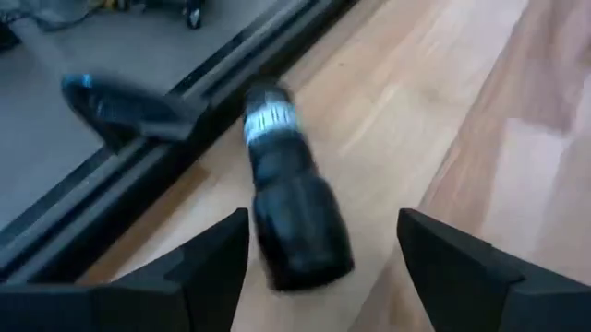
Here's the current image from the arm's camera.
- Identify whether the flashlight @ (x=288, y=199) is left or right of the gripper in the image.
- The flashlight @ (x=288, y=199)? left.
